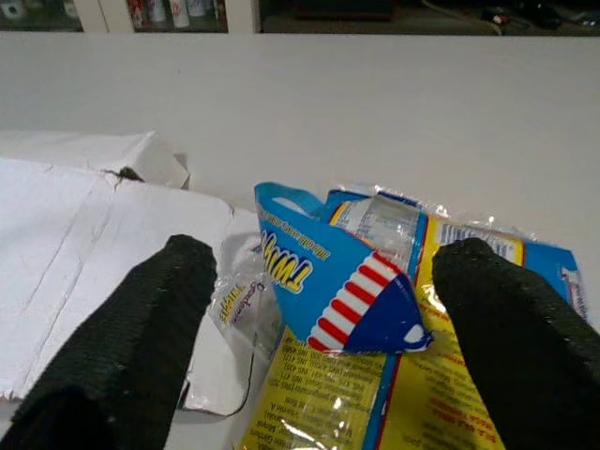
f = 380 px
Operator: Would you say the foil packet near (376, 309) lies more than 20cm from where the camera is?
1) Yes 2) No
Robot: 2)
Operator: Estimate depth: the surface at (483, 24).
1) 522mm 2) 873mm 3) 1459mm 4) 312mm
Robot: 2)
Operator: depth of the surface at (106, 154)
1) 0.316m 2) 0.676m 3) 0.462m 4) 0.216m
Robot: 4)
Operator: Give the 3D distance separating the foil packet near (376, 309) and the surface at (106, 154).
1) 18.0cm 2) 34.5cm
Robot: 1)
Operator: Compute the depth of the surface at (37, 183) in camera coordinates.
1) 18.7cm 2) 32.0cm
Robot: 1)
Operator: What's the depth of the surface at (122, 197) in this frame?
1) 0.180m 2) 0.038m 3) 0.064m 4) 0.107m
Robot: 1)
